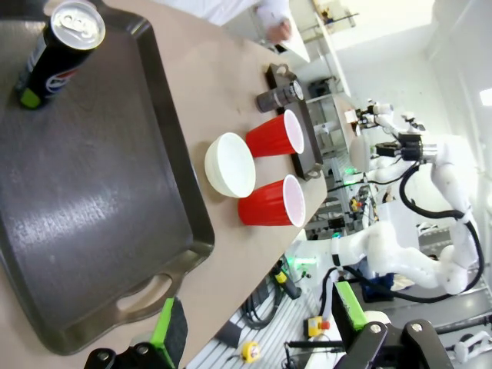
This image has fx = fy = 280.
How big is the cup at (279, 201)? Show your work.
Real size ≈ 13.0 cm
Opposite edges: (238, 201), (304, 201)
Size in pixels = 304 − 238 = 66 px
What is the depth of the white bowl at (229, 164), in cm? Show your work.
Real size ≈ 10.4 cm
Opposite edges: (225, 133), (234, 196)
Size in pixels = √((234 − 225)² + (196 − 133)²) = 64 px
Depth = focal length × real size ÷ size in pixels = 280 × 10.4 ÷ 64 = 45.5 cm
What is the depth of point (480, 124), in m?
2.637
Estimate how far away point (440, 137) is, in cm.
68.6
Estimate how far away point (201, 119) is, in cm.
48.5
